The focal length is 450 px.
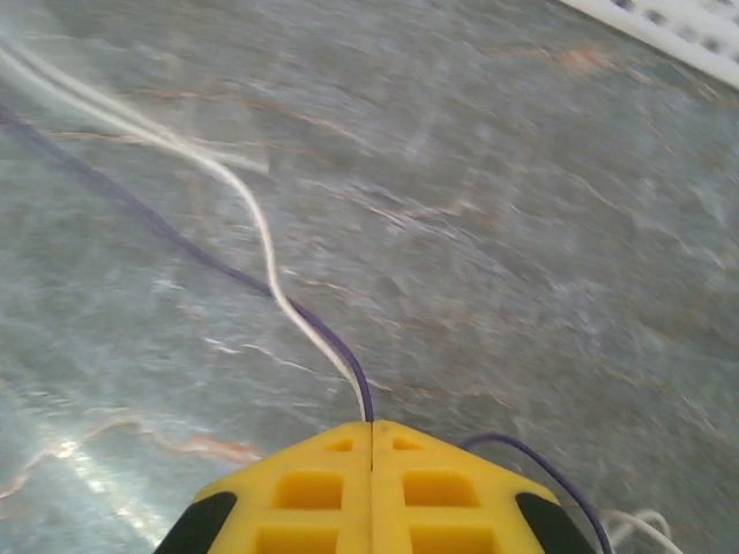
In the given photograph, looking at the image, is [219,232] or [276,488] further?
[219,232]

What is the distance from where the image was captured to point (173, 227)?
14.7 cm

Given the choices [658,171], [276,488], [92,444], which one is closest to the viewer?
[276,488]

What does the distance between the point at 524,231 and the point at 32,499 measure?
168mm

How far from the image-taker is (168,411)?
0.441 feet

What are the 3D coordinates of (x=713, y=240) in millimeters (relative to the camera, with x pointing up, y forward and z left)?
(11, 147, -112)

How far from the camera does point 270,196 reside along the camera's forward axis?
14.9 centimetres

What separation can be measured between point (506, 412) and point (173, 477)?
10.0 centimetres

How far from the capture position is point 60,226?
0.15 m

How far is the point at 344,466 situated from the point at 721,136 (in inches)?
6.69

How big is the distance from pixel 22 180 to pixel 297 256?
97mm

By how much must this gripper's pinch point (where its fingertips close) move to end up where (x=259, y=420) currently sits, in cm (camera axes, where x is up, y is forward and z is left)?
(-0.9, 4.1, 3.5)

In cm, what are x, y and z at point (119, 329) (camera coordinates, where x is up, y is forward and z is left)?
(-1.8, 14.0, 7.9)

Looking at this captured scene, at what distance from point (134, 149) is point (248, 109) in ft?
0.14

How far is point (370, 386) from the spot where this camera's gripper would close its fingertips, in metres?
0.04

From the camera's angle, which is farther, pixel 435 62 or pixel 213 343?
pixel 435 62

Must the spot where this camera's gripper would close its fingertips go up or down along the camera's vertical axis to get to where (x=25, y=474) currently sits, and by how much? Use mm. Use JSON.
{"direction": "down", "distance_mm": 24}

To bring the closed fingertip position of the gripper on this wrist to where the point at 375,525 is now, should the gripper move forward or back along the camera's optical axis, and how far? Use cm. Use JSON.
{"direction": "back", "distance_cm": 3.6}

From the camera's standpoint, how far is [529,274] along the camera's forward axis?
5.69 inches

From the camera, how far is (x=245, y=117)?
0.16 meters

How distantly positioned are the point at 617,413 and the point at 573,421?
0.01m

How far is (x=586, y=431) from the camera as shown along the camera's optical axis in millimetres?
134

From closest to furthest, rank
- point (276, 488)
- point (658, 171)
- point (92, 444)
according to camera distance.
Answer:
point (276, 488) < point (92, 444) < point (658, 171)

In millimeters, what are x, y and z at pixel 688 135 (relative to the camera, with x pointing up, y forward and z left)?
(48, 155, -109)

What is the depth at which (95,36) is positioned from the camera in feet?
0.53

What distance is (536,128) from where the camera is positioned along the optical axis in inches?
6.12
